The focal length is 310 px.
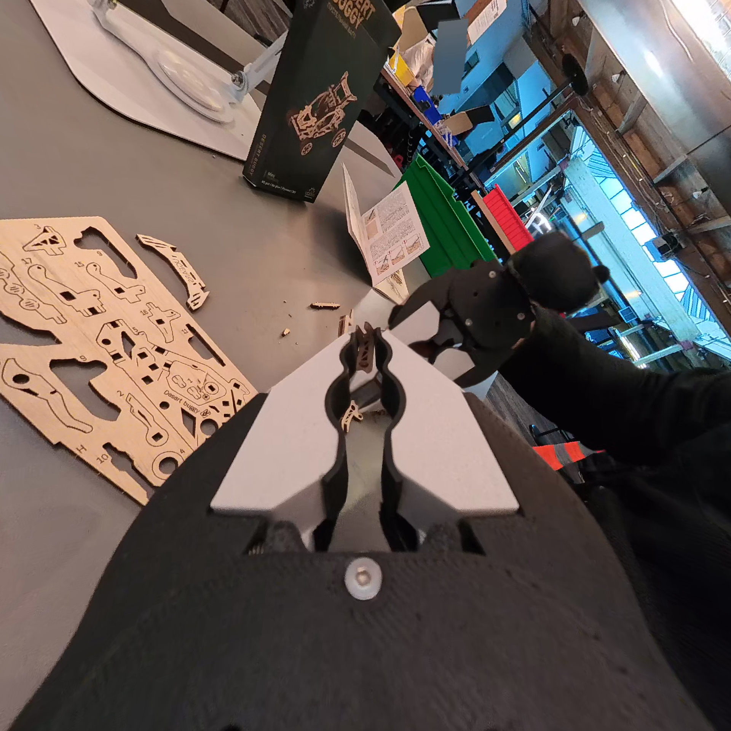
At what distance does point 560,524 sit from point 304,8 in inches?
14.51

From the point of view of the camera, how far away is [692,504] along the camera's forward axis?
0.739 ft

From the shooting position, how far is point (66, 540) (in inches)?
4.53

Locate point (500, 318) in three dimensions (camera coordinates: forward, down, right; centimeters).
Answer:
(24.6, -3.8, 10.8)

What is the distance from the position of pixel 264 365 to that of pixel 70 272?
11.1 centimetres

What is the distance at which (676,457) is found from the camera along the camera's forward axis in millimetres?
278

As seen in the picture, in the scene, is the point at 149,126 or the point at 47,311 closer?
the point at 47,311

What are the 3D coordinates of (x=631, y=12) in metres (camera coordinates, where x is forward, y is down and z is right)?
(3.040, -3.500, 2.632)

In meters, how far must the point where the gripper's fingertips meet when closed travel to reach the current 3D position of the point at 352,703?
0.127

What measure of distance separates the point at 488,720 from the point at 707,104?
197.73 inches

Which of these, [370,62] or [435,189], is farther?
[435,189]

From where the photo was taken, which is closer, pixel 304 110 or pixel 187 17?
pixel 304 110

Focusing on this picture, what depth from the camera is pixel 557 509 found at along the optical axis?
6.3cm

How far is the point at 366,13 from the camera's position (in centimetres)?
25.8

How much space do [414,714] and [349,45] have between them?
0.397 metres

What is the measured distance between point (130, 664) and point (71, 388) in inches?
5.59

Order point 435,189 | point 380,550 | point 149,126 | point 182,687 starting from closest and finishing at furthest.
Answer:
point 182,687 < point 380,550 < point 149,126 < point 435,189

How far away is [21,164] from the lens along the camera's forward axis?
16.7 centimetres

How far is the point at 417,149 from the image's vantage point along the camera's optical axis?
13.049ft

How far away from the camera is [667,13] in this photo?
290.2cm

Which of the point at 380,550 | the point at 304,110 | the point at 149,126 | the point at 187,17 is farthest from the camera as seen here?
the point at 187,17

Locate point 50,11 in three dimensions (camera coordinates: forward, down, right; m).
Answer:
(0.229, -0.264, -0.235)

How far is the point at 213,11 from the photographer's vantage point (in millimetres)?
470

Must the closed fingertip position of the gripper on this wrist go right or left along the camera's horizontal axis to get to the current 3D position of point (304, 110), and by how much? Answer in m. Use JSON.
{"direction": "left", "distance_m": 0.057}

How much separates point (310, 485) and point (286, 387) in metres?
0.038

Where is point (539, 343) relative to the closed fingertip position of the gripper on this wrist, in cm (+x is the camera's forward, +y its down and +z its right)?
(18.4, -0.8, 19.0)

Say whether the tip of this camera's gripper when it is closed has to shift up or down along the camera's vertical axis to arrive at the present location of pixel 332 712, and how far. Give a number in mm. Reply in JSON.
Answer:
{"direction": "down", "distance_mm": 58}
